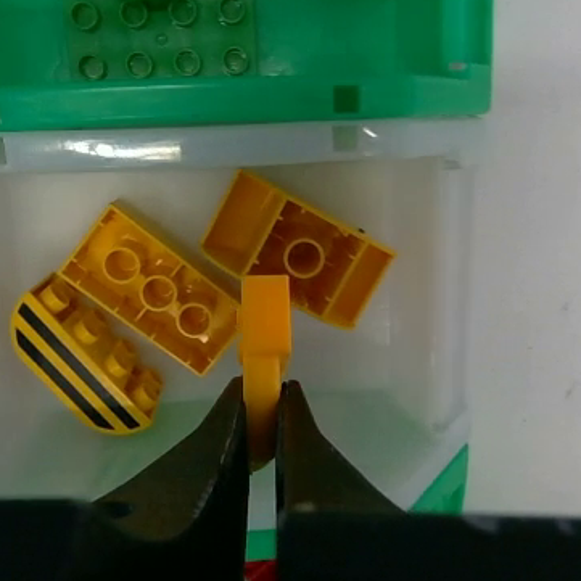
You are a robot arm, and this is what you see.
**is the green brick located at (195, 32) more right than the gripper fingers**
No.

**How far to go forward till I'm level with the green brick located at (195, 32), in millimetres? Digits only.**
125

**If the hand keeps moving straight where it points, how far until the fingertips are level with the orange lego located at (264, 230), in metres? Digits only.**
0.066

